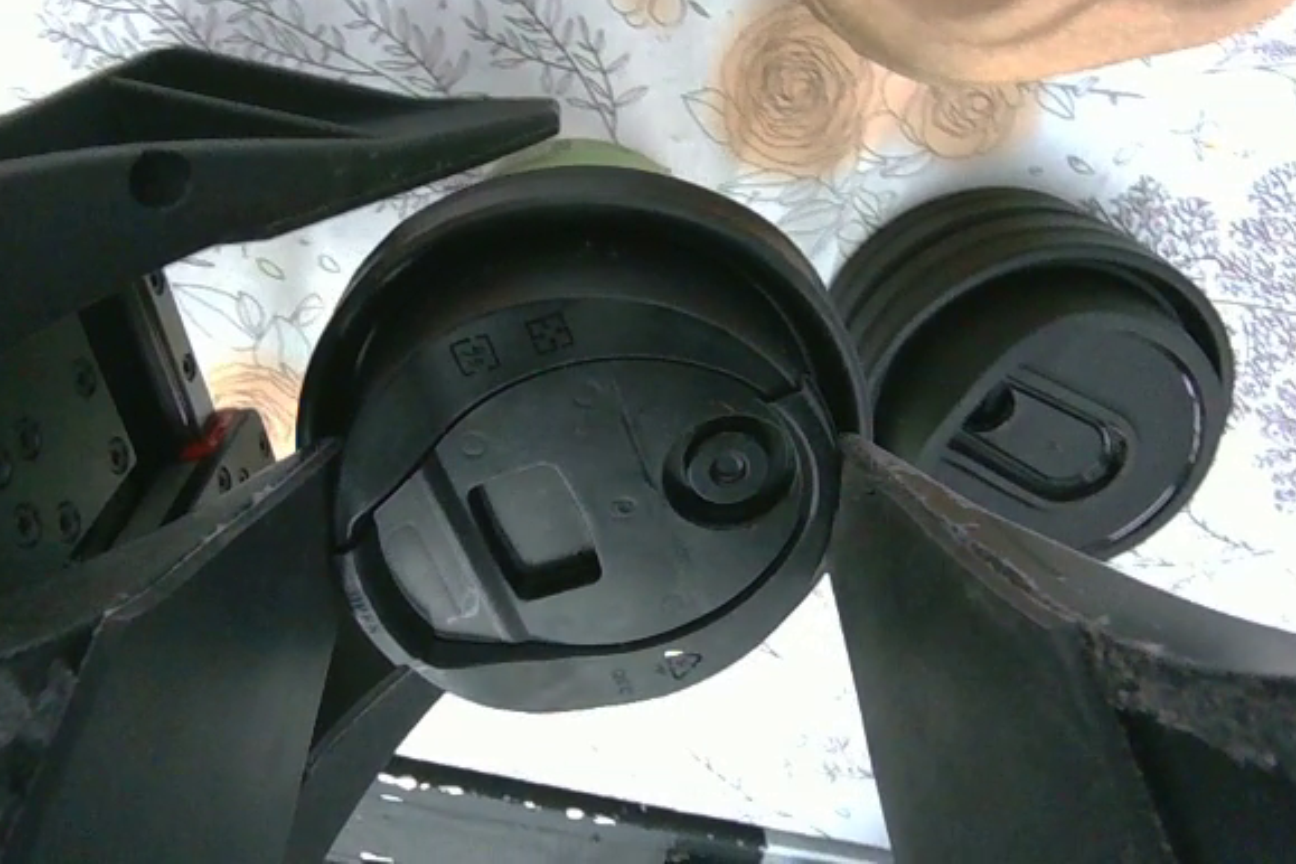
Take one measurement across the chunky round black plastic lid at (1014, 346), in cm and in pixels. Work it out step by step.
True size ≈ 9.1 cm
Opposite edges: (857, 253), (1209, 463)
Size in pixels = √((1209 - 857)² + (463 - 253)²) = 410 px
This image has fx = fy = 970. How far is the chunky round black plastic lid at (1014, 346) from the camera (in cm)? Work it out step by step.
Distance = focal length × true size / size in pixels = 970 × 9.1 / 410 = 21.5 cm
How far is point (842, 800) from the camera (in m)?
0.324
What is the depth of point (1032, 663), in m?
0.078
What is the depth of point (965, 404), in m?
0.200
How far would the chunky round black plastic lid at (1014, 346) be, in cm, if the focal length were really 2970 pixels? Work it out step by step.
Distance = focal length × true size / size in pixels = 2970 × 9.1 / 410 = 65.9 cm
